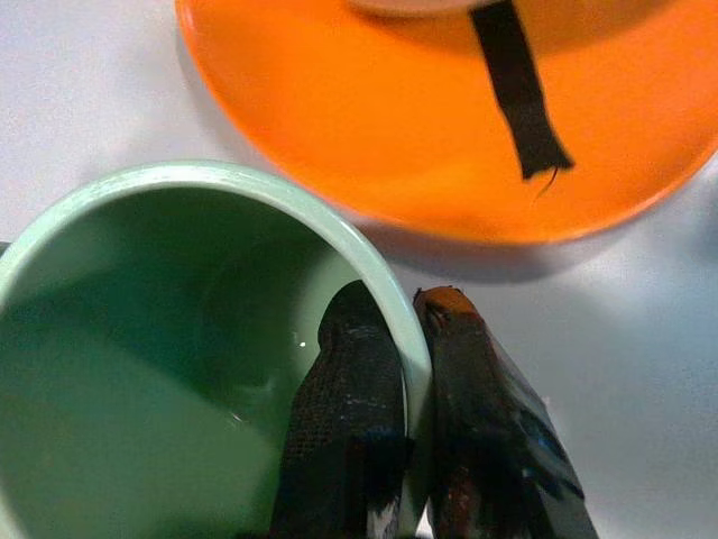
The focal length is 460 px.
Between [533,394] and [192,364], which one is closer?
[533,394]

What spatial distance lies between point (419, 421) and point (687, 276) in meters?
0.135

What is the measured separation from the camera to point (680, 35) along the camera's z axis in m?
0.162

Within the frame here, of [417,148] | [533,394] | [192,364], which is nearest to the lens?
[533,394]

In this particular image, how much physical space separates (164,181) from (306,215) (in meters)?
0.023

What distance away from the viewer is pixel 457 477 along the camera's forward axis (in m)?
0.059

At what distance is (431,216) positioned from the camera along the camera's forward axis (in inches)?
6.27

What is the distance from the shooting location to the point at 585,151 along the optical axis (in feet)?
0.545

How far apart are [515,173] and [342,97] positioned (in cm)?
7.6

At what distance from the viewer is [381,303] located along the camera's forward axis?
7.1 cm

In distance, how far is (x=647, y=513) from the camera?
0.486 ft

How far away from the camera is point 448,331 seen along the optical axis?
7.0 centimetres

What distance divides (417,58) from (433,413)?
161mm

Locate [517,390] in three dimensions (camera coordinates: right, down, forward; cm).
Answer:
(2.1, 1.6, 6.2)

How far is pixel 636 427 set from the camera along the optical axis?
152mm

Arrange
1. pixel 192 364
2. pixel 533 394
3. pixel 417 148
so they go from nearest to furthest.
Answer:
pixel 533 394 < pixel 192 364 < pixel 417 148

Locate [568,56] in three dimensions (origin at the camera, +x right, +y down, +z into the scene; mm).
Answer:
(78, -81, 175)

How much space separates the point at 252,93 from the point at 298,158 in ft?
0.115

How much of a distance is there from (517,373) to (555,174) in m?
0.121

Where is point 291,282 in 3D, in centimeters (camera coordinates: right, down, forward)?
(-2.1, 0.4, 13.4)

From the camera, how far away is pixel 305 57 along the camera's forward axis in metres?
0.192

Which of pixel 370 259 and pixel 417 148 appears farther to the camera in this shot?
pixel 417 148

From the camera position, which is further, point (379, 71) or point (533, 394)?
point (379, 71)
